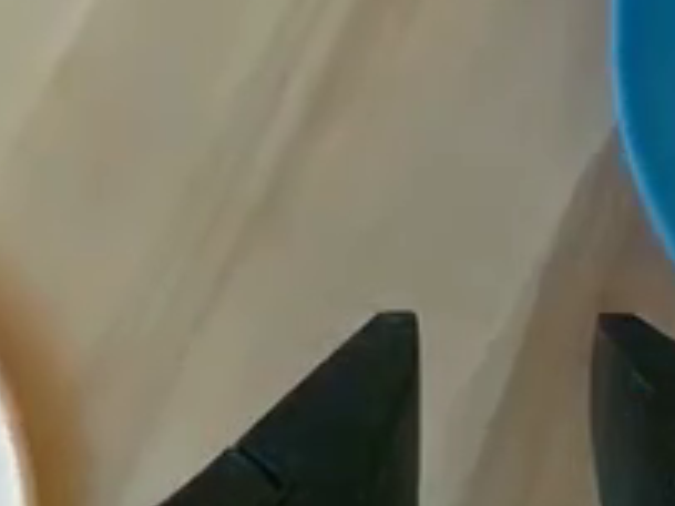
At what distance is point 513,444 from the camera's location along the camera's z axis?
26.4 cm

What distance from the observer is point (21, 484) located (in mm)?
278

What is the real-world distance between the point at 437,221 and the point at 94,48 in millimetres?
102

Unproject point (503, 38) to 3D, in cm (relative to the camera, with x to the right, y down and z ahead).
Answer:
(4.3, -5.5, 26.8)

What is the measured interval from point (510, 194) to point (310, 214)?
0.166 feet

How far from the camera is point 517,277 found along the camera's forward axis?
0.27 metres

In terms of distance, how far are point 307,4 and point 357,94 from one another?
0.03 metres

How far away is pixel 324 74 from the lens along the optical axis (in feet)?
0.91

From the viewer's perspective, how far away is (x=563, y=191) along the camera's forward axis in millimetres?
264

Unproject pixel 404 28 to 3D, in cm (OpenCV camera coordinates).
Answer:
(1.7, -5.8, 27.3)

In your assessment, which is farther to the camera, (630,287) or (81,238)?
(81,238)

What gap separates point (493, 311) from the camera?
0.874 ft

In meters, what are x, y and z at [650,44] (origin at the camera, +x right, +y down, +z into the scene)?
(0.071, -0.047, 0.237)

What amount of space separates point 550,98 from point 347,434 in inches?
7.97

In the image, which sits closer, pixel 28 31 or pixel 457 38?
pixel 457 38

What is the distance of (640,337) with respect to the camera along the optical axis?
9.8 cm

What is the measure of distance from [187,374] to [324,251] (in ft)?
0.15

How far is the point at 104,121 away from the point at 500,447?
13.2cm

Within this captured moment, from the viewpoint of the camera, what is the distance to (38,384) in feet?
0.94

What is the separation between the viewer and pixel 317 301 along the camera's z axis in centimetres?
27.4
